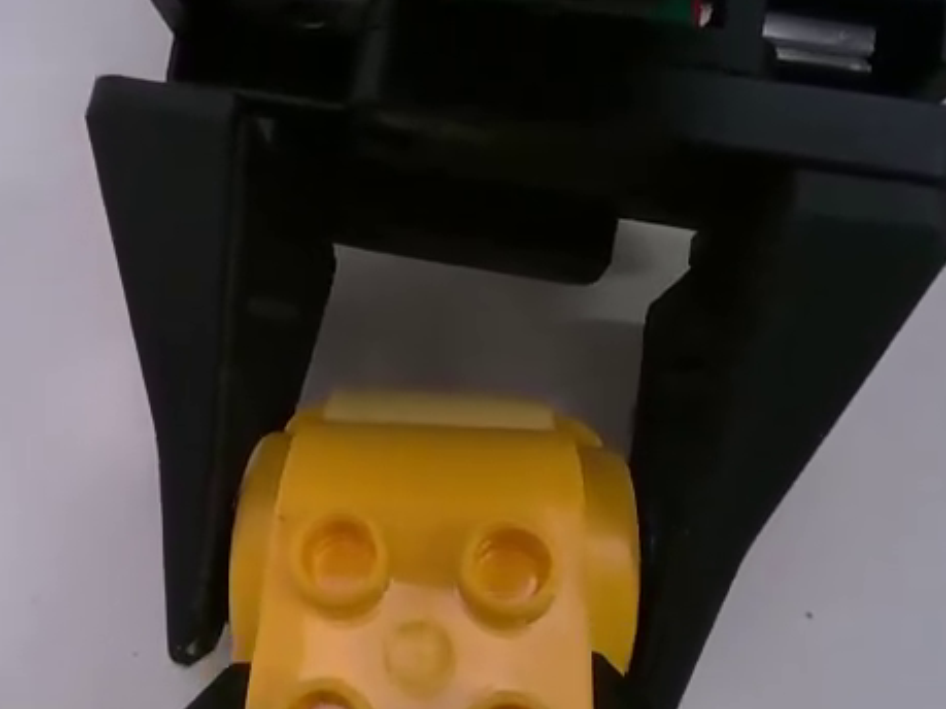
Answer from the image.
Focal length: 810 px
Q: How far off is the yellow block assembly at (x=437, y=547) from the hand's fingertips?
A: The yellow block assembly at (x=437, y=547) is 24 mm away.
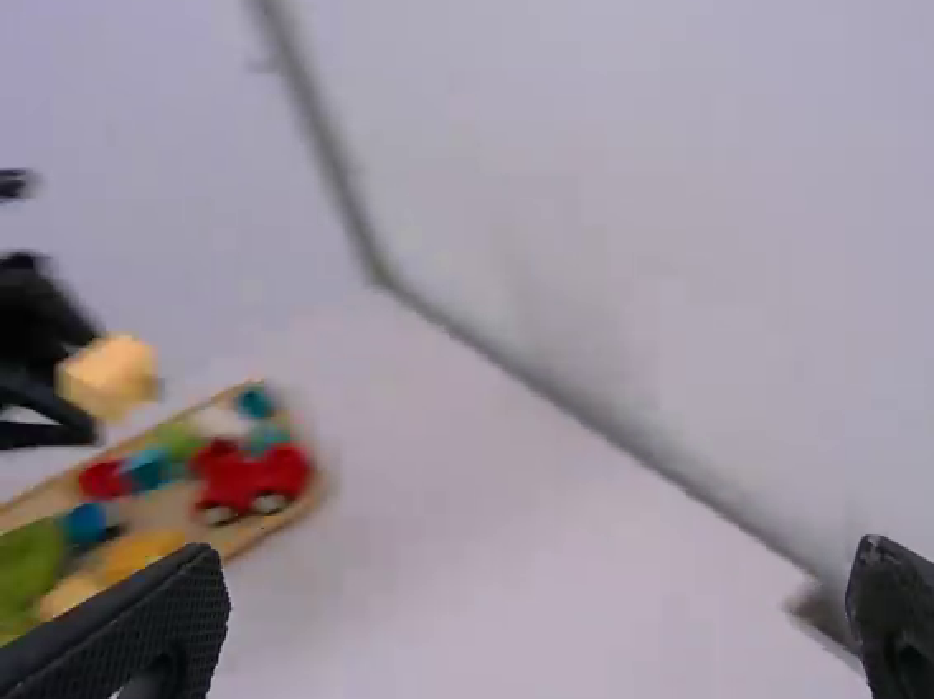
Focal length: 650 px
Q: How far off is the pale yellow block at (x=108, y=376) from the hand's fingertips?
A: The pale yellow block at (x=108, y=376) is 288 mm away.
